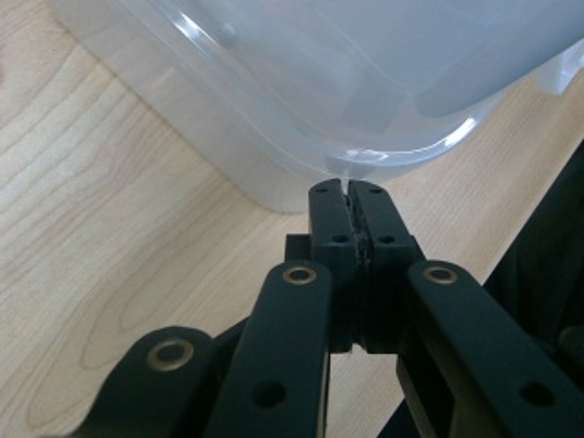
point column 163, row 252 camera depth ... 19.2 cm.
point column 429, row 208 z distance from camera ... 22.0 cm.
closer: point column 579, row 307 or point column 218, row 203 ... Point column 218, row 203.
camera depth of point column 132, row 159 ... 19.4 cm.
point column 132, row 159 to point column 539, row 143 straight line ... 23.6 cm.
